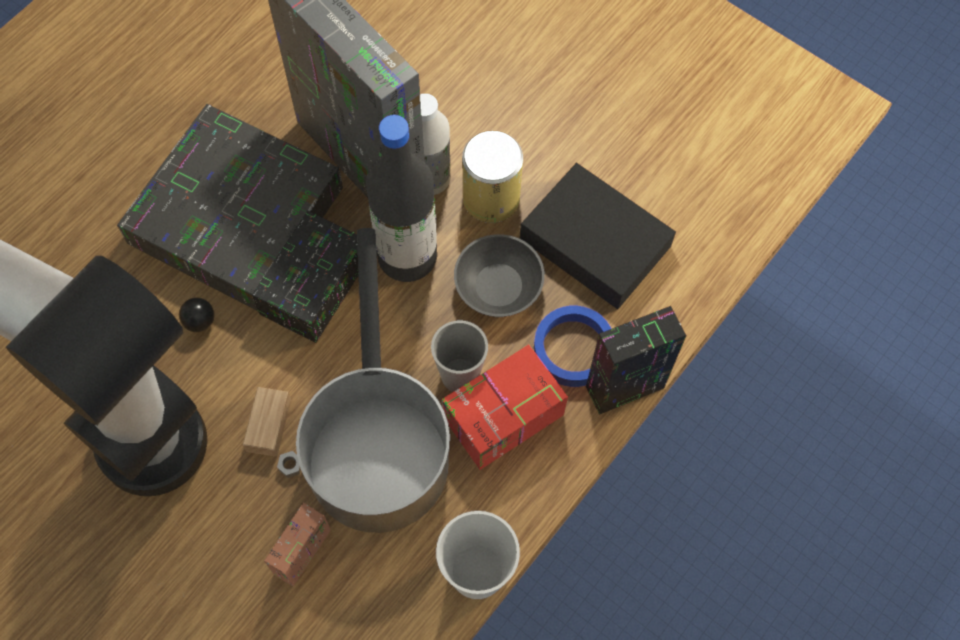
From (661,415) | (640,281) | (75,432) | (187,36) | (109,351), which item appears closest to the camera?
(109,351)

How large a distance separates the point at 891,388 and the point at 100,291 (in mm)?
1787

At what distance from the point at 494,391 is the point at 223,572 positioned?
1.217 feet

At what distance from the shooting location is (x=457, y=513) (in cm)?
143.2

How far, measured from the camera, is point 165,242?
1.508m

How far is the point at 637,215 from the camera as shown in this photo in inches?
60.53

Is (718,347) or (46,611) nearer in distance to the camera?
(46,611)

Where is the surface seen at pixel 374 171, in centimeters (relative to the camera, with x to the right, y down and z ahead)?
(-11.7, -16.5, 136.6)

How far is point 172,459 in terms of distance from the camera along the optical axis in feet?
4.653

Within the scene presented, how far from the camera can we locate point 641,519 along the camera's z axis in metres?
2.290

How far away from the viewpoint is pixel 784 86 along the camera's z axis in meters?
1.666

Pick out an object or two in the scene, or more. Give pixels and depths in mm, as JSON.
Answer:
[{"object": "box", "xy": [504, 406], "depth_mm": 1414}]

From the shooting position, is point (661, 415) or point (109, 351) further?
point (661, 415)

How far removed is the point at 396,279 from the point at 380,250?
62mm

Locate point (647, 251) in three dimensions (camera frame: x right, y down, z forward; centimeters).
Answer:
(20.6, -8.4, 151.8)

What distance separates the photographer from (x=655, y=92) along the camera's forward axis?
1.661m

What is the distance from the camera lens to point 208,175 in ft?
5.069

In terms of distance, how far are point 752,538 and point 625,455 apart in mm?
277
